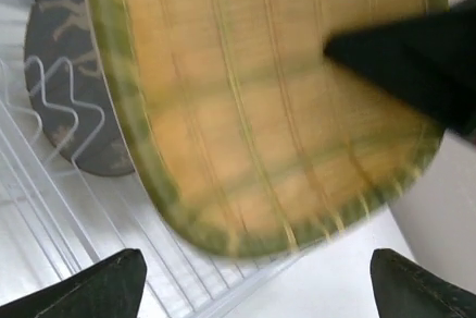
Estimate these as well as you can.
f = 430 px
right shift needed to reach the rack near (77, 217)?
nope
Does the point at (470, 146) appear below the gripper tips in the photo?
nope
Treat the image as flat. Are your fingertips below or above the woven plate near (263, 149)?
below
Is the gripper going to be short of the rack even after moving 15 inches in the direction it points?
nope
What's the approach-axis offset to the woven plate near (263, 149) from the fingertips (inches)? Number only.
2.6
